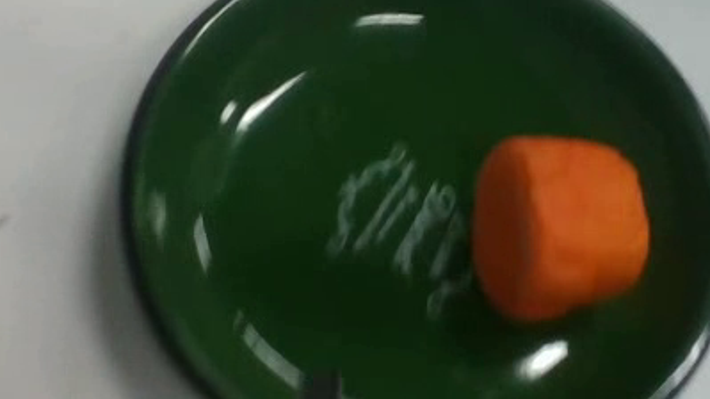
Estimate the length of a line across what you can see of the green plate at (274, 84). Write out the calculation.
True size ≈ 21.9 cm
Edge pixels: (146, 85), (706, 341)
Apparent size = √((706 - 146)² + (341 - 85)²) = 616 px
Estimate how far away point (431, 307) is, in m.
0.398
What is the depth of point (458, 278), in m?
0.404
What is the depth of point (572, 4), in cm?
43.7
